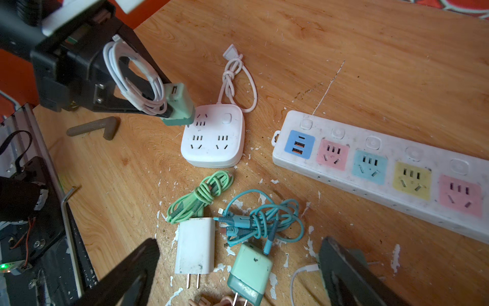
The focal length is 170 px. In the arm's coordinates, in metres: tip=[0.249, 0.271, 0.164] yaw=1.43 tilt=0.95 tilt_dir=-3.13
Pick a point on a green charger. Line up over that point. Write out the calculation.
Green charger: pixel (252, 267)
Spot straight below the gripper: (261, 242)
Offset right in the image ≈ -0.009 m
Offset up in the image ≈ -0.022 m
Image right, in the arm's axes = (cos(yaw), sin(yaw)) = (cos(1.43), sin(1.43)) = (0.140, 0.990)
Image up, in the arm's axes = (-sin(yaw), cos(yaw)) = (-0.990, 0.140)
Move = offset right * image right + offset up * image up = -0.009 * (0.140, 0.990) + (-0.022) * (-0.990, 0.140) = (0.021, -0.012) m
Target = tip + move = (0.249, 0.271) + (0.021, -0.012) = (0.270, 0.259) m
Length of the move = sqrt(0.021^2 + (-0.012)^2) = 0.024 m
Lined up already (within 0.02 m)? 0.024 >= 0.02, so no
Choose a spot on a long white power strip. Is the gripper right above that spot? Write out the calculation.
Long white power strip: pixel (430, 182)
Spot straight below the gripper: (261, 242)
Offset right in the image ≈ 0.195 m
Offset up in the image ≈ 0.055 m
Image right, in the arm's axes = (cos(yaw), sin(yaw)) = (cos(1.43), sin(1.43)) = (0.140, 0.990)
Image up, in the arm's axes = (-sin(yaw), cos(yaw)) = (-0.990, 0.140)
Move = offset right * image right + offset up * image up = 0.195 * (0.140, 0.990) + 0.055 * (-0.990, 0.140) = (-0.027, 0.201) m
Target = tip + move = (0.249, 0.271) + (-0.027, 0.201) = (0.222, 0.472) m
Length of the move = sqrt((-0.027)^2 + 0.201^2) = 0.203 m
Lined up (within 0.02 m)? 0.203 >= 0.02, so no
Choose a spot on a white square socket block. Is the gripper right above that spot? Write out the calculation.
White square socket block: pixel (213, 140)
Spot straight below the gripper: (261, 242)
Offset right in the image ≈ -0.062 m
Offset up in the image ≈ 0.133 m
Image right, in the arm's axes = (cos(yaw), sin(yaw)) = (cos(1.43), sin(1.43)) = (0.140, 0.990)
Image up, in the arm's axes = (-sin(yaw), cos(yaw)) = (-0.990, 0.140)
Move = offset right * image right + offset up * image up = -0.062 * (0.140, 0.990) + 0.133 * (-0.990, 0.140) = (-0.140, -0.043) m
Target = tip + move = (0.249, 0.271) + (-0.140, -0.043) = (0.109, 0.228) m
Length of the move = sqrt((-0.140)^2 + (-0.043)^2) = 0.146 m
Lined up (within 0.02 m)? 0.146 >= 0.02, so no
